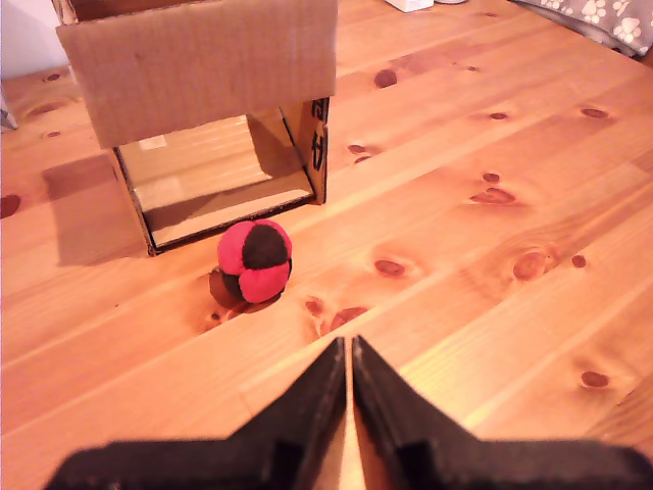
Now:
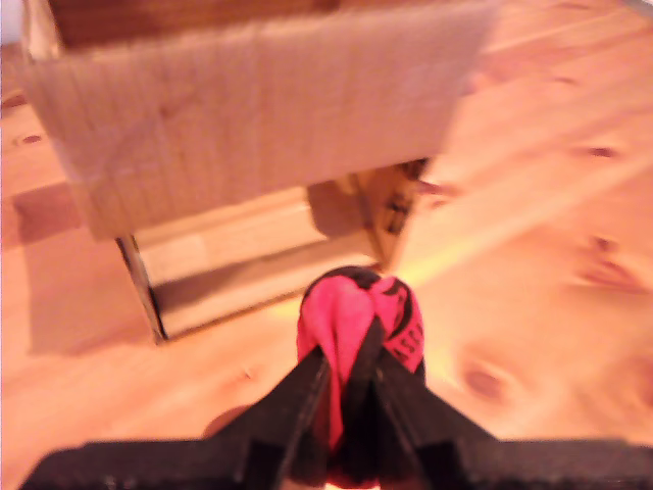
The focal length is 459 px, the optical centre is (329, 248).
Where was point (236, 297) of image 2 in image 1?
[206, 222]
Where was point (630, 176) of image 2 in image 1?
[518, 130]
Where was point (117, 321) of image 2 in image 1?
[120, 242]
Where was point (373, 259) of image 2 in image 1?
[307, 192]
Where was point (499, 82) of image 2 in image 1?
[417, 74]
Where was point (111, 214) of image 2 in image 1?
[110, 128]
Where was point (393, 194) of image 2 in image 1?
[314, 136]
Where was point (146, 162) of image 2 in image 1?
[129, 91]
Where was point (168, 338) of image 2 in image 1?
[157, 248]
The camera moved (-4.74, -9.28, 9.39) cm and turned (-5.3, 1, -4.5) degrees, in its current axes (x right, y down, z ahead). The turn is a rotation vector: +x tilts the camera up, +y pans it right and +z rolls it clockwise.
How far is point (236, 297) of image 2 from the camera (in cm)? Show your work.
Match in image 1: (206, 222)
Lens distortion: small
Without the rotation = (206, 222) rotated by (5.3, -1, 4.5) degrees = (200, 169)
Disparity in y = 169 - 297 = -128 px
Pixels from centre = 169 - 248 = -79 px
Depth = (focal length · move down - pixels from centre · move ahead) / disparity = (459 · (-9.28) - (-79) · 9.39) / (-128) = (-4259.52 - (-741.81)) / (-128) = -3517.71 / (-128) = 27.5 cm
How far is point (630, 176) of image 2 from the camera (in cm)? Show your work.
Match in image 1: (518, 130)
Lens distortion: small
Without the rotation = (518, 130) rotated by (5.3, -1, 4.5) degrees = (524, 100)
Disparity in x = 524 - 630 = -106 px
Pixels from centre = 524 - 329 = 195 px
Depth = (focal length · move right - pixels from centre · move ahead) / disparity = (459 · (-4.74) - 195 · 9.39) / (-106) = (-2175.66 - 1831.05) / (-106) = -4006.71 / (-106) = 37.8 cm
